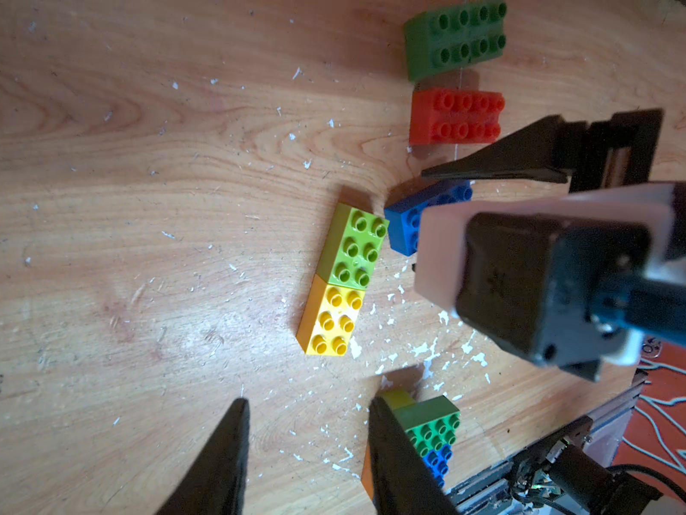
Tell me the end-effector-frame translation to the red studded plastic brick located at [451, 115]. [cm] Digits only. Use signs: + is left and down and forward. [-9.4, -7.6, 14.4]
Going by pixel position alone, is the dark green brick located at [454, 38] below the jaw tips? Nope
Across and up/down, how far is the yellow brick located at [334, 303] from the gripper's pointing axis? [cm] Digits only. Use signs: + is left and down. [-1.7, 2.6]
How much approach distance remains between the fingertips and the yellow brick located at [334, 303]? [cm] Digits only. 9.2
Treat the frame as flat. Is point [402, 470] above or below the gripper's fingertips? Below
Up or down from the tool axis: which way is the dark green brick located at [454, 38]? up
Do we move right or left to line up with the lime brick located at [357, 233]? right
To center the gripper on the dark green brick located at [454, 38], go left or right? right
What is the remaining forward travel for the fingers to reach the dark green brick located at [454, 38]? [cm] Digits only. 14.6
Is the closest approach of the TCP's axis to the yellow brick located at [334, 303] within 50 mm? Yep
